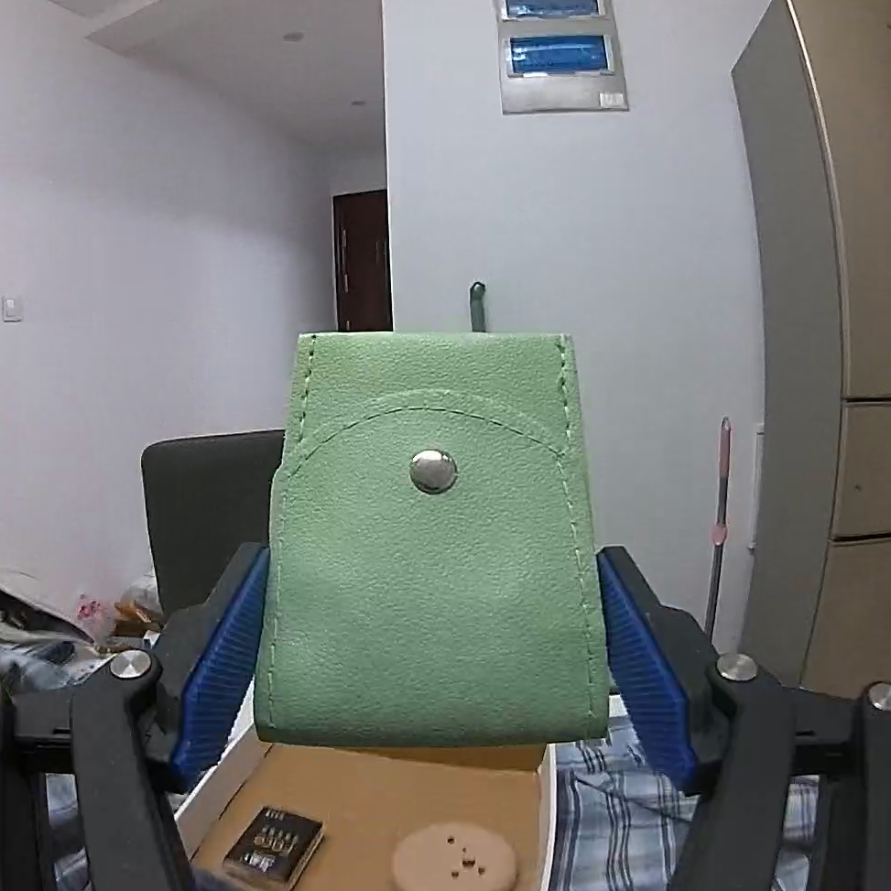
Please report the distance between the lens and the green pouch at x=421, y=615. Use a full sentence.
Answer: Looking through the camera, the green pouch at x=421, y=615 is about 10.4cm away.
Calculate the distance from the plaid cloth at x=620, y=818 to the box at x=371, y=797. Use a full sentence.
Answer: A straight line from the plaid cloth at x=620, y=818 to the box at x=371, y=797 would be 19.1cm long.
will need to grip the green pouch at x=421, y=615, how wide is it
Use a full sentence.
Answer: Side to side, the width of the green pouch at x=421, y=615 is about 6.7cm.
